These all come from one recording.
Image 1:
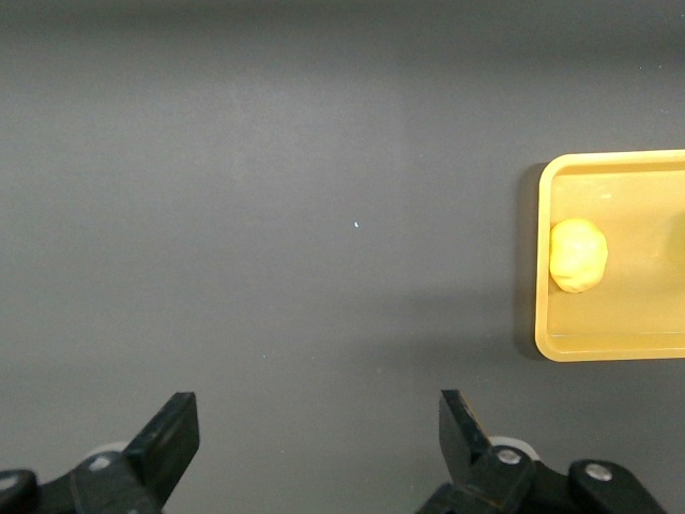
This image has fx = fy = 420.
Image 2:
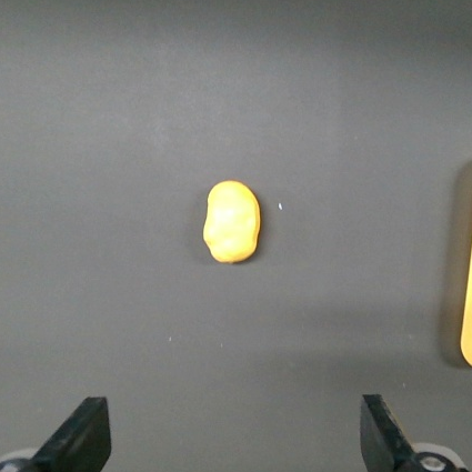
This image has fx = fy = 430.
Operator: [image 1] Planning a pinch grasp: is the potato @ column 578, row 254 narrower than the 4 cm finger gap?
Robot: No
